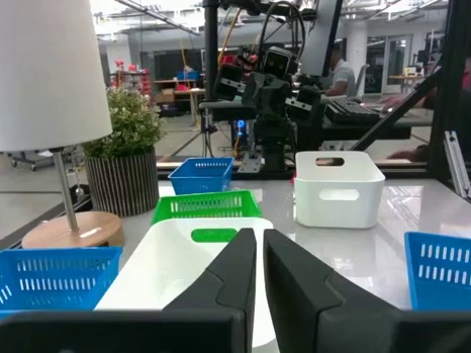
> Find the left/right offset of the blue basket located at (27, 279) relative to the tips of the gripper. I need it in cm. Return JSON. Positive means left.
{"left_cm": 26.0}
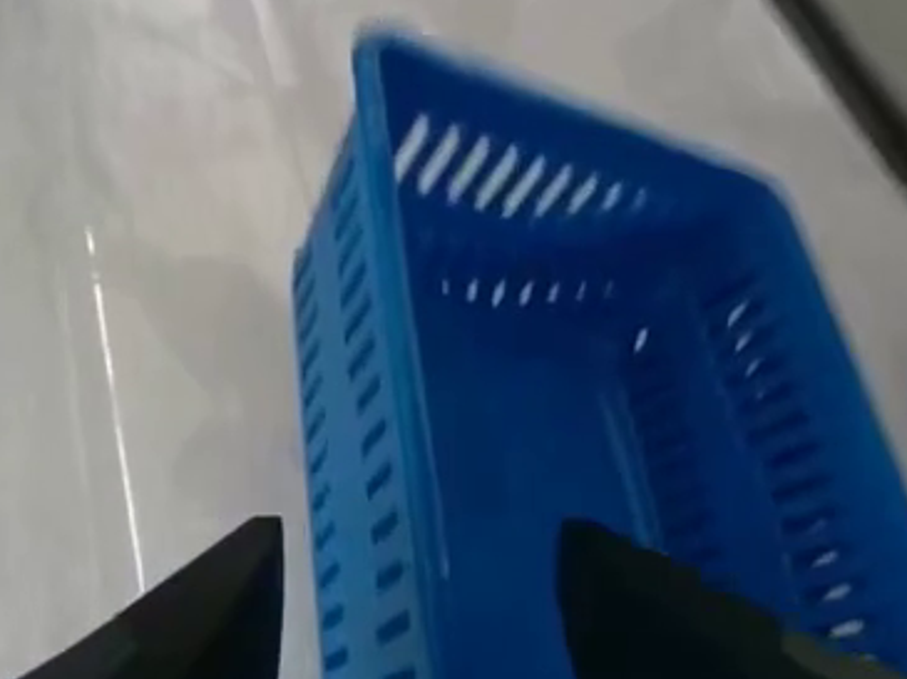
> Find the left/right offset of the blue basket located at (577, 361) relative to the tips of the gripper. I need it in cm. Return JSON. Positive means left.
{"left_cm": -5.5}
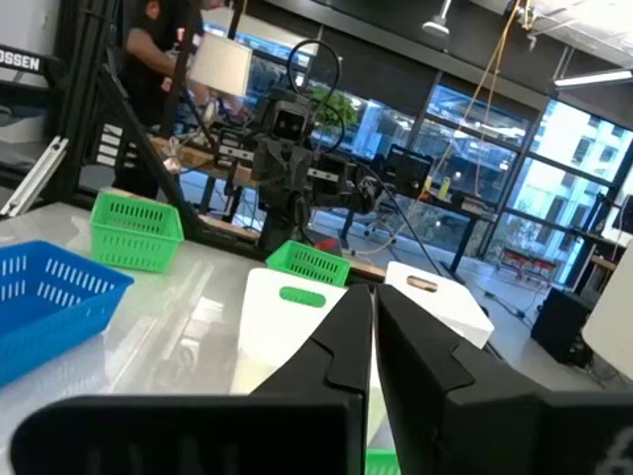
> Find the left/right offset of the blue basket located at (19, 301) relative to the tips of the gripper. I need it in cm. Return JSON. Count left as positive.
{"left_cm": 32.2}
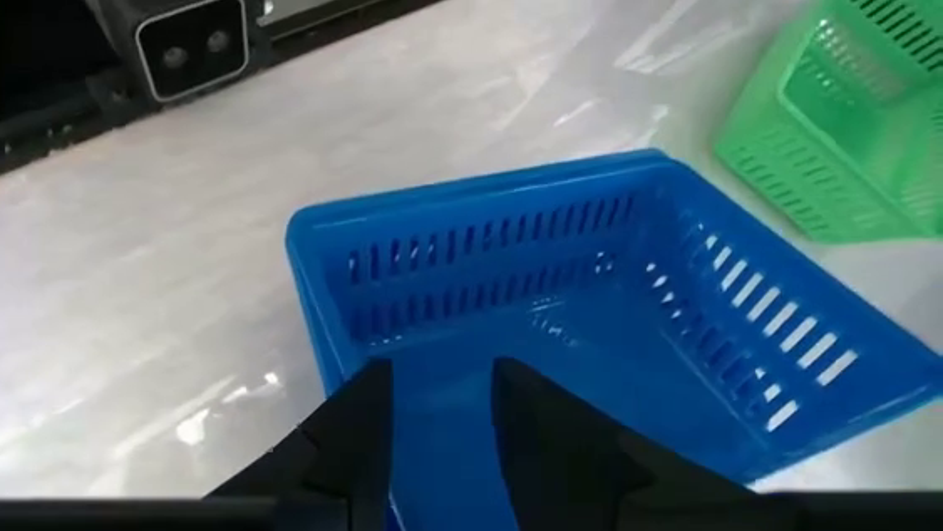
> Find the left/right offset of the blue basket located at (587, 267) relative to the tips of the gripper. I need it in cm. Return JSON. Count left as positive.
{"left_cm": -6.0}
